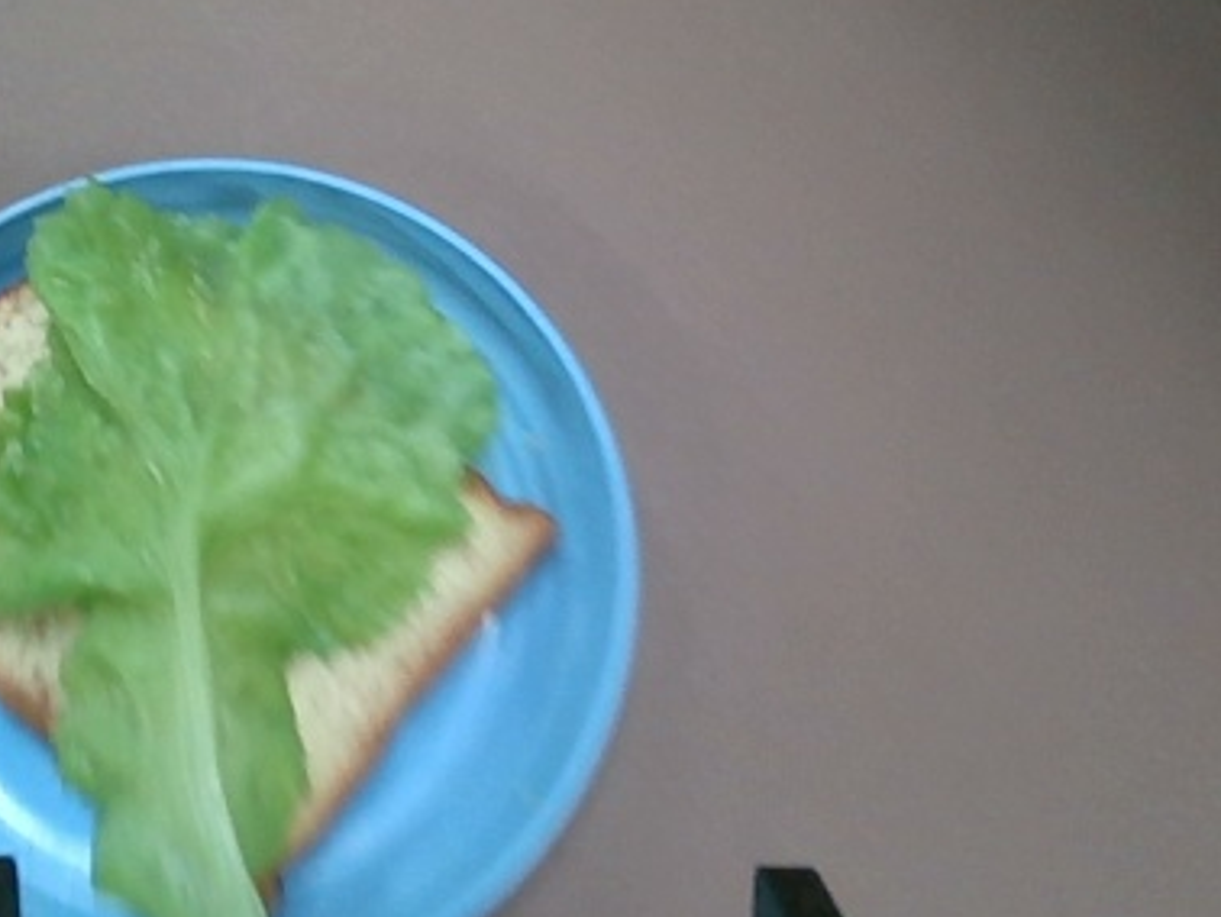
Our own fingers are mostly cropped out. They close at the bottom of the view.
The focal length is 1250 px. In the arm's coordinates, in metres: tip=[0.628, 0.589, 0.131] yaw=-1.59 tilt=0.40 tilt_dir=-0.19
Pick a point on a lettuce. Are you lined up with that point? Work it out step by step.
Lettuce: pixel (211, 534)
Where the gripper would land: (390, 848)
Gap right in the picture ≈ -0.038 m
Gap up in the picture ≈ 0.065 m
Picture right, in the arm's axes = (cos(yaw), sin(yaw)) = (cos(-1.59), sin(-1.59)) = (-0.019, -1.000)
Picture up, in the arm's axes = (-sin(yaw), cos(yaw)) = (1.000, -0.019)
Move = gap right × picture right + gap up × picture up = -0.038 × (-0.019, -1.000) + 0.065 × (1.000, -0.019) = (0.066, 0.037) m
Goal = tip + move = (0.628, 0.589) + (0.066, 0.037) = (0.694, 0.626) m
Distance to move = √(0.066² + 0.037²) = 0.076 m
Lined up (within 0.02 m)? 0.076 ≥ 0.02, so no
